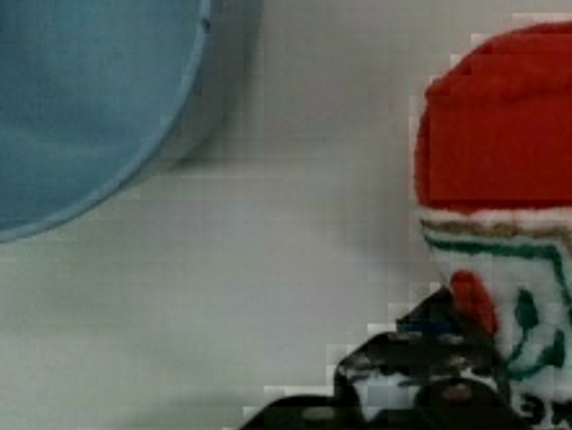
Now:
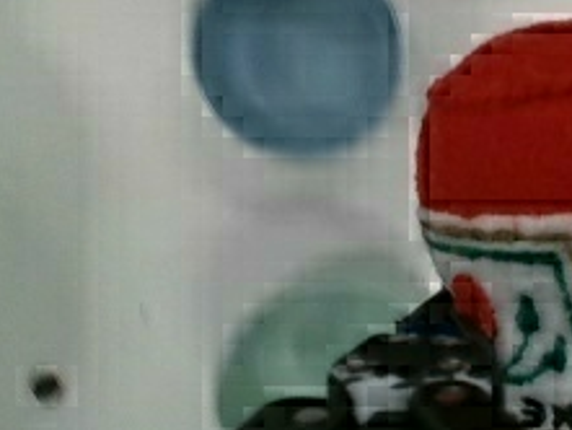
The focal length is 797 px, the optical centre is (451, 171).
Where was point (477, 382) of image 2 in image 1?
on the gripper
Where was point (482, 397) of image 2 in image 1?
on the gripper
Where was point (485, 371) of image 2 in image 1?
on the gripper
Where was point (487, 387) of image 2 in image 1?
on the gripper
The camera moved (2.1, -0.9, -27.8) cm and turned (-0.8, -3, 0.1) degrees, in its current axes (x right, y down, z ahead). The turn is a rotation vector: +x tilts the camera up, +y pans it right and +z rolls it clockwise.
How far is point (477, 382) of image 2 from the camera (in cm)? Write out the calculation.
In image 1: it moves with the camera, so can't triangulate
Estimated depth ≈ 11.4 cm
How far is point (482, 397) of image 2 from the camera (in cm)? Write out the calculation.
In image 1: it moves with the camera, so can't triangulate
Estimated depth ≈ 10.9 cm
